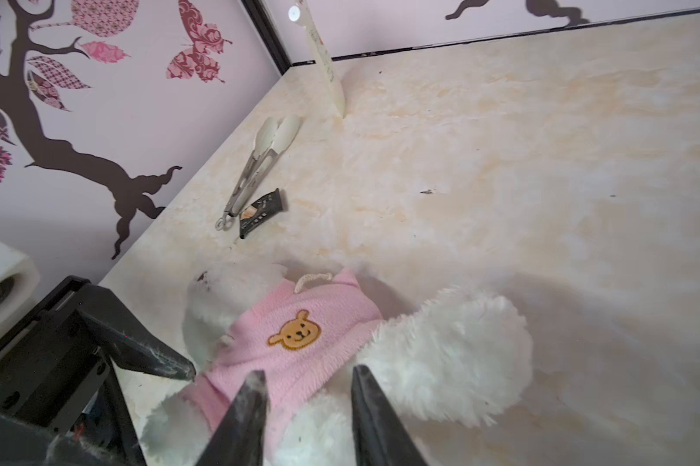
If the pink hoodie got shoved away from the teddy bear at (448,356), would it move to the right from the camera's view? no
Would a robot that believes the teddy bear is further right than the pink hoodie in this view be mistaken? no
